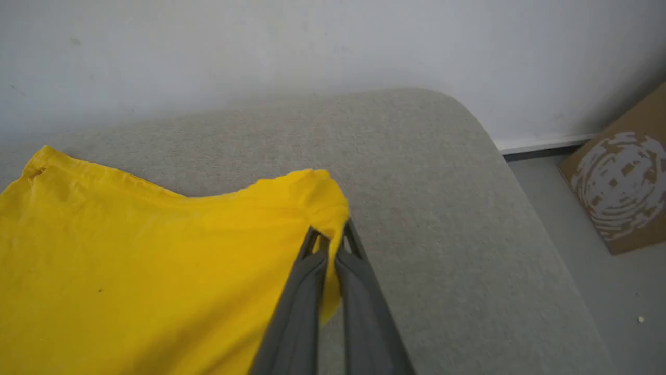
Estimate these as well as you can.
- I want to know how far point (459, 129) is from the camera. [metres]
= 0.272
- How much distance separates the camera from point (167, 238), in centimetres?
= 18.7
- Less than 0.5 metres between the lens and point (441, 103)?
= Yes.
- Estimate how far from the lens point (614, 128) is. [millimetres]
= 501
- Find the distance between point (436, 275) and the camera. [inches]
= 7.3
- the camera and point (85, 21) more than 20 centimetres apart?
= Yes.
